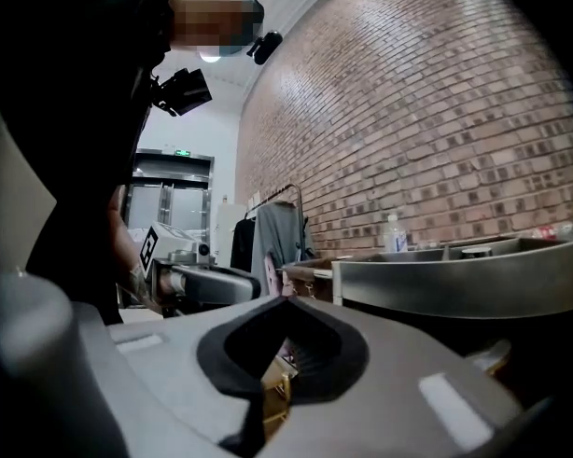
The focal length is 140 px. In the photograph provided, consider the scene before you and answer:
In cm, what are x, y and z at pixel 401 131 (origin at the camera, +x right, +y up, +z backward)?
(55.9, 47.7, -48.6)

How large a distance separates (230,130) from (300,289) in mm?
4174

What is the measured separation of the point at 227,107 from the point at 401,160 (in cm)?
467.2

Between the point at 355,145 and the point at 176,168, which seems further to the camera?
the point at 176,168

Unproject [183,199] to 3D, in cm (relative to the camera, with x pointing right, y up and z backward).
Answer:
(-223.2, 64.3, -263.8)

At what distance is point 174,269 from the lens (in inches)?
5.58

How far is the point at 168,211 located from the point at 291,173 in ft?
9.240

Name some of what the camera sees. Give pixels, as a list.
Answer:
- cart [454,278]

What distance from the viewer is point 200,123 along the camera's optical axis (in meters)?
2.763

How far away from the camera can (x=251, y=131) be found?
7.670ft

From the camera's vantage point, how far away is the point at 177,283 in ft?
0.462

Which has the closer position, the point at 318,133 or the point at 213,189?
the point at 318,133

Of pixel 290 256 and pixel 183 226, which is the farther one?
pixel 183 226

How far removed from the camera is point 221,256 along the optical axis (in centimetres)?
207.8

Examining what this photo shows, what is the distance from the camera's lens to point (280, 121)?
4.767 feet

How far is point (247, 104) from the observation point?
2816 mm

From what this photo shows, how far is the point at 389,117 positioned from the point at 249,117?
305.1cm

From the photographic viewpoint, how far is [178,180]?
2.538 metres
